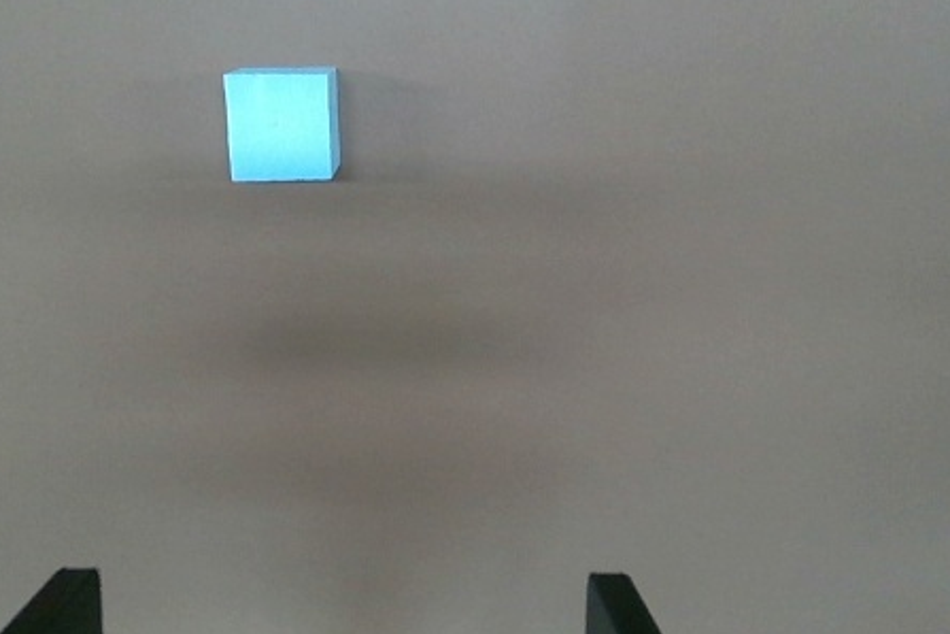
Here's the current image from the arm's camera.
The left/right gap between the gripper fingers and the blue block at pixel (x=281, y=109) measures 59 mm left.
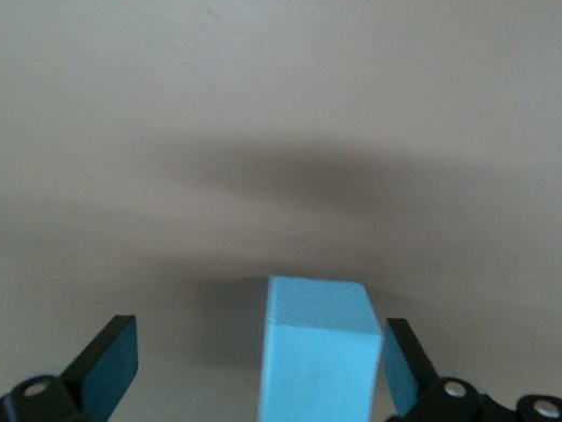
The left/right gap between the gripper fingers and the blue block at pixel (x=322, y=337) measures 27 mm right.
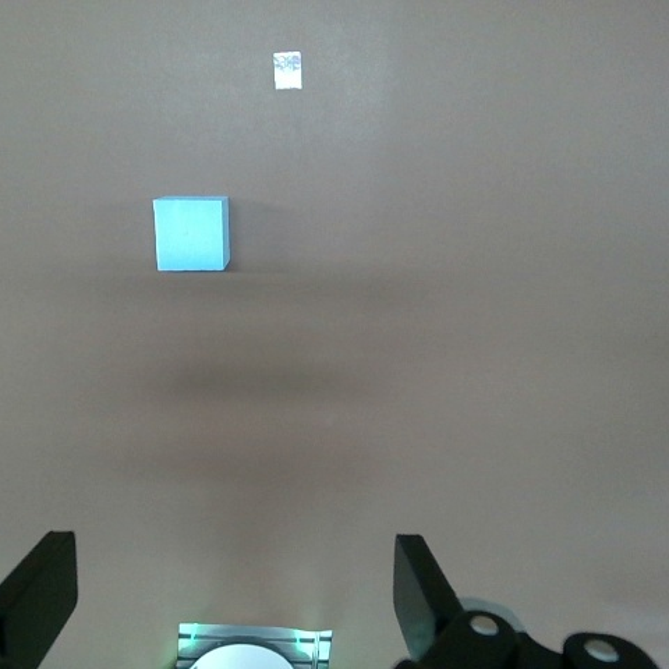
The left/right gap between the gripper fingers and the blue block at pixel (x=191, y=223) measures 61 mm left.
